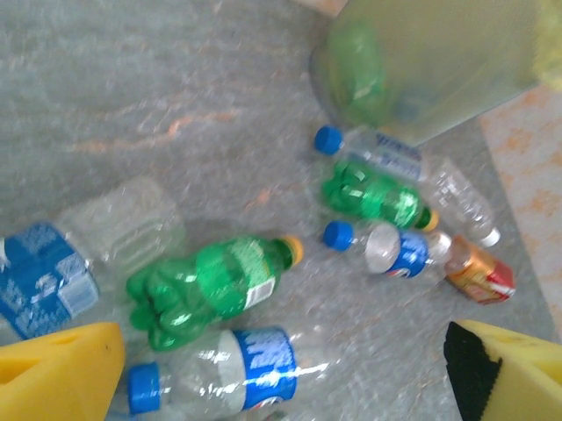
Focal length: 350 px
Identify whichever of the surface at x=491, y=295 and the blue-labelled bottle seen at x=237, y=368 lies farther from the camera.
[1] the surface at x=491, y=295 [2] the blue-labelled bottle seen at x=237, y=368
[1]
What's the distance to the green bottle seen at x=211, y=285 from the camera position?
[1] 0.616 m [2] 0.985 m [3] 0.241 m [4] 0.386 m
[3]
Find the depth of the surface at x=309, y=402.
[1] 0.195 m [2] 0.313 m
[2]
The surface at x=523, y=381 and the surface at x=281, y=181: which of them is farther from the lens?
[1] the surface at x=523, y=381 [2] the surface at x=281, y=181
[2]
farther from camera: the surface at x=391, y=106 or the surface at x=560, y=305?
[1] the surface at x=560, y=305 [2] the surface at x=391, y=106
[1]
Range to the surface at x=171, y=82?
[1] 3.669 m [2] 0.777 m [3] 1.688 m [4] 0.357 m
[4]
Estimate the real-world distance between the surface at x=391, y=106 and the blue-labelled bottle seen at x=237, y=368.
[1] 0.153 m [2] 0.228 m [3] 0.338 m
[3]
